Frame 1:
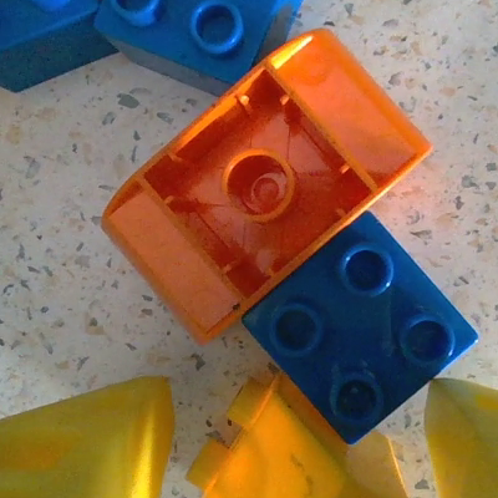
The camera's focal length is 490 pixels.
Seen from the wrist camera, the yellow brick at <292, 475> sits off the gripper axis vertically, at 0.3 centimetres down.
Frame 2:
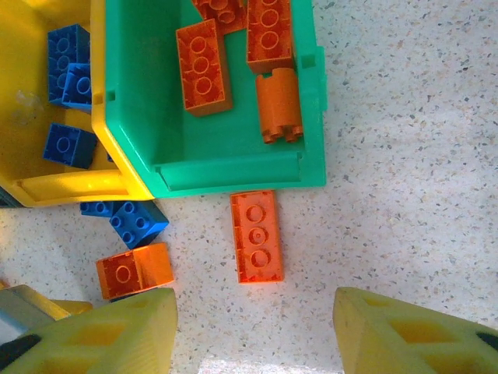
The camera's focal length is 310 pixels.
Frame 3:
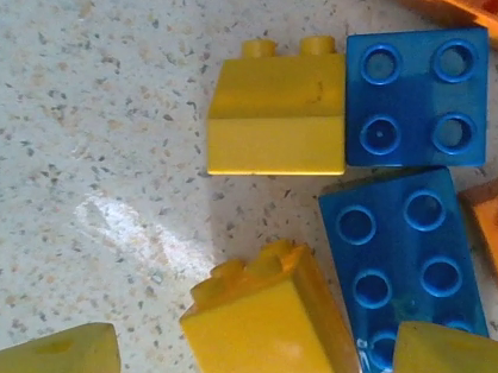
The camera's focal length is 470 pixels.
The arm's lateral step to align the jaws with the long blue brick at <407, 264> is 3.7 centimetres to the right.
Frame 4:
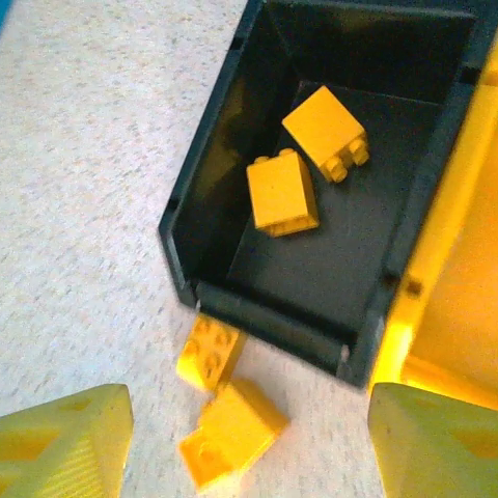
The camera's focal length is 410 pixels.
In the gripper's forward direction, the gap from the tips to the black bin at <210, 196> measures 15.2 centimetres.
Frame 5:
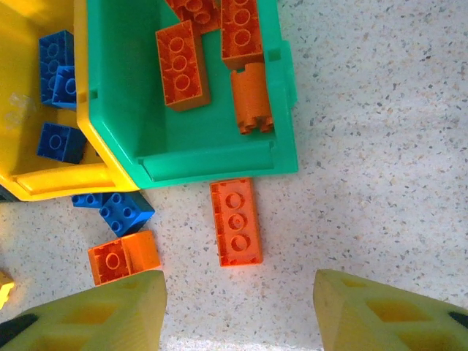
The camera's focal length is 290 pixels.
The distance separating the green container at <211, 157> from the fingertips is 10.9 centimetres.
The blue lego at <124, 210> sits 16.5 centimetres from the gripper's fingertips.
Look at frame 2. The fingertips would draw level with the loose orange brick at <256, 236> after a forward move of 11.4 centimetres.
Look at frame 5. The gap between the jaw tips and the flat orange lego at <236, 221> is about 12.5 centimetres.
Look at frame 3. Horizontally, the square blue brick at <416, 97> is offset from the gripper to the right.
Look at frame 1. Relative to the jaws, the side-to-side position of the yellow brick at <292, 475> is 0.1 centimetres to the left.
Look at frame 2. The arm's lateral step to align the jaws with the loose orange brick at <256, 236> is 0.3 centimetres to the right.
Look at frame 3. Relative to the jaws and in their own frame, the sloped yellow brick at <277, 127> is 0.5 centimetres to the right, 3.5 centimetres up and 3.0 centimetres forward.
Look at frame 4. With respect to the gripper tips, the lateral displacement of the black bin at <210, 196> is 2.0 centimetres to the left.
